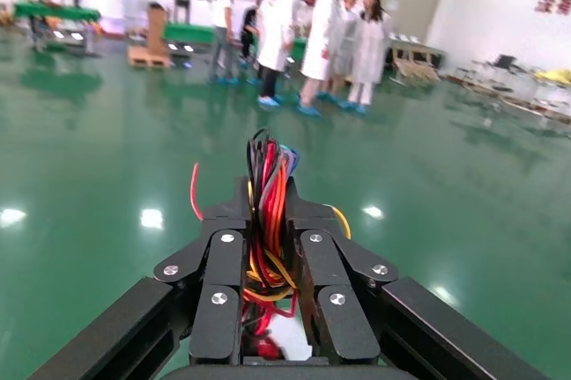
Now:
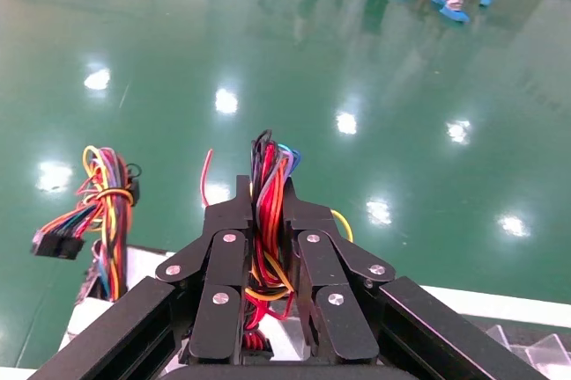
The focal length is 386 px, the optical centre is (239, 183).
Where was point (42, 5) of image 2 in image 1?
out of view
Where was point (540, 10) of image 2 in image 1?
[407, 110]
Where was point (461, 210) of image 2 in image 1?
hidden
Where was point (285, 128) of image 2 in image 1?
hidden
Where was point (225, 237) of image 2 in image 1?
on the gripper
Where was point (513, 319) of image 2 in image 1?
out of view
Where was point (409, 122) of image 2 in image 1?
hidden
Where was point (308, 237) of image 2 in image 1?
on the gripper
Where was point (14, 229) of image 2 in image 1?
out of view
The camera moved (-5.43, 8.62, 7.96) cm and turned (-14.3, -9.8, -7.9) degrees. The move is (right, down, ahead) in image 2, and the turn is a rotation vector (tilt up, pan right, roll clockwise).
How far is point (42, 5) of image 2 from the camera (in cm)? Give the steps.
Same point in image 1: out of view, so can't triangulate
Estimated depth ≈ 232.6 cm
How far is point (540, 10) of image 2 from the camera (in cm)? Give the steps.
Same point in image 1: (407, 110)
Lens distortion: small
With the camera's turn undone = (407, 110) rotated by (14.3, 9.8, 7.9) degrees = (529, 24)
Shift in y = 24 - 10 = 14 px
Pixels from centre = 24 - 183 = -159 px
Depth = (focal length × move down - pixels from centre × move ahead) / shift = (386 × 8.62 - (-159) × 7.96) / 14 = (3327.32 - (-1265.64)) / 14 = 4592.96 / 14 = 328.1 cm
